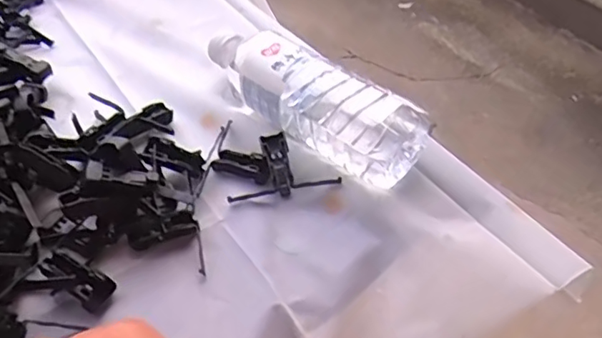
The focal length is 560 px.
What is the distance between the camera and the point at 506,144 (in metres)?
1.317

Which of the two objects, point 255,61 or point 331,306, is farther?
point 255,61

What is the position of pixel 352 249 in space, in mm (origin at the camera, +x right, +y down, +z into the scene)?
(36, 56, 384)

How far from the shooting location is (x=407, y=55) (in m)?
1.733

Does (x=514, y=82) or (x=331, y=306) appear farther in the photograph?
(x=514, y=82)

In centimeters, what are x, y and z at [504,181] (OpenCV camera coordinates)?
(46.7, 2.8, 127.7)

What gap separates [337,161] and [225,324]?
5.98 inches

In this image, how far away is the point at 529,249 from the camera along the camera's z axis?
390mm

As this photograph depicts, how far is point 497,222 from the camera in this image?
1.311 feet

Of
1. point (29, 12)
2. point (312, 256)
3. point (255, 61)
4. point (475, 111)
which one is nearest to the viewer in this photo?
point (312, 256)

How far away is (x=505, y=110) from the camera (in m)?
1.398

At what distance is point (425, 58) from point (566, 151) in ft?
1.758

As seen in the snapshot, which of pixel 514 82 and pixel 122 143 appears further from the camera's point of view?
pixel 514 82

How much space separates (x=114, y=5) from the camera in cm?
60.4

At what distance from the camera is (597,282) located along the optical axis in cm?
100.3

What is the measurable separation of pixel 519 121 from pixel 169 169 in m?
1.146

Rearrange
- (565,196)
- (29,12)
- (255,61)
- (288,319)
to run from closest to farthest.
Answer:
1. (288,319)
2. (255,61)
3. (29,12)
4. (565,196)

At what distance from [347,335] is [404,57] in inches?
59.01

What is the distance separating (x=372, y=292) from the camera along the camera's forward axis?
369 mm

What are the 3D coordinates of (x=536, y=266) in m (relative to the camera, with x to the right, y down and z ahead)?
(0.161, 0.067, 0.380)

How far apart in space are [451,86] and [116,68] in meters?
1.128

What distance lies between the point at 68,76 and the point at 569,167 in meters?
1.088

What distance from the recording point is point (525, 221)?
0.409 meters
